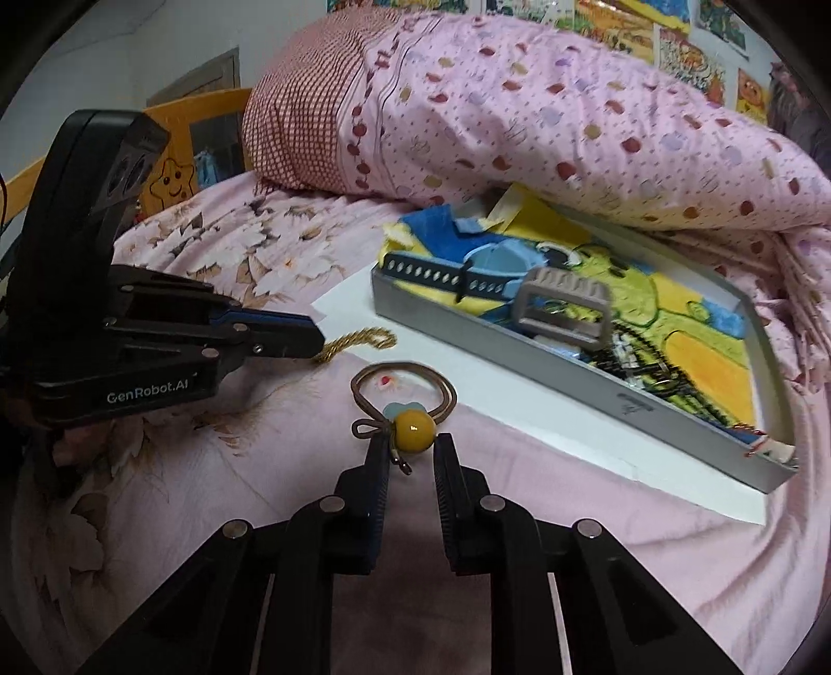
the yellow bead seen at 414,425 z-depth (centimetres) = 12.6
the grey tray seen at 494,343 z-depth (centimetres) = 17.7
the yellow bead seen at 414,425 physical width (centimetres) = 1.6
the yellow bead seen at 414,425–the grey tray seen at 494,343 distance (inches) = 3.1
